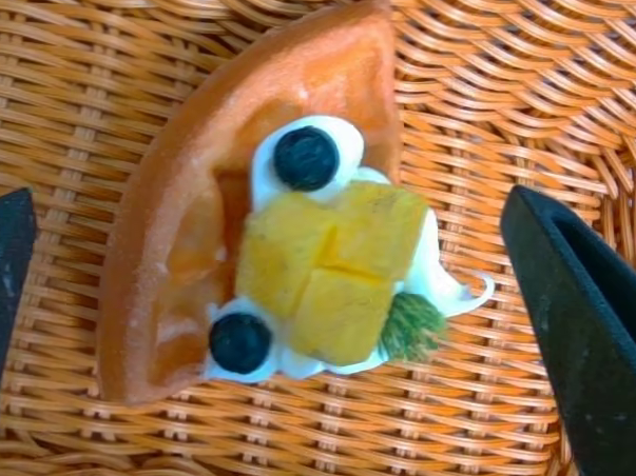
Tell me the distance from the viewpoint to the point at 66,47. 18.3 cm.
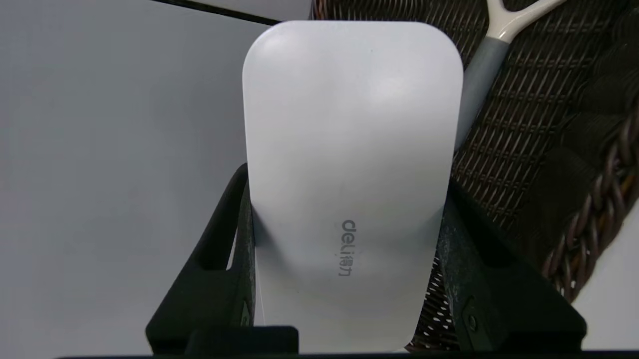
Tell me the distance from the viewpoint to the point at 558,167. 18.4 cm.
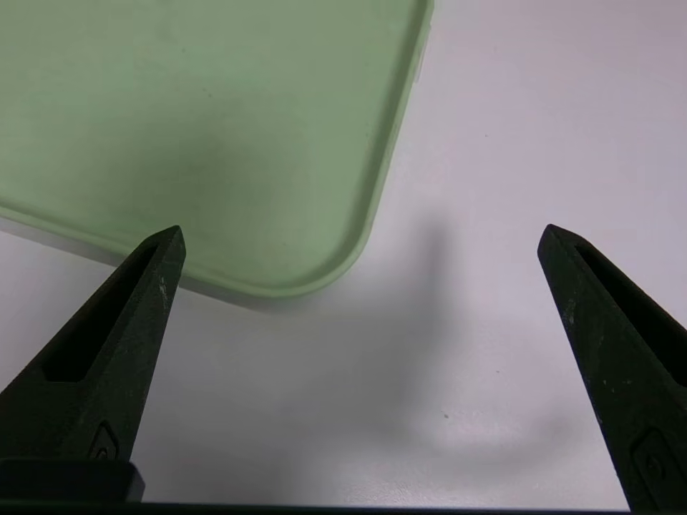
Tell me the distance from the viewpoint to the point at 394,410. 16.5 cm.
